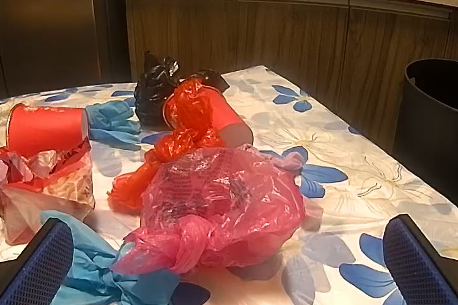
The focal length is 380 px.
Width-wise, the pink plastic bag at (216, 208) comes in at 4 inches.
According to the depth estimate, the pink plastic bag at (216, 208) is 10 inches from the camera.
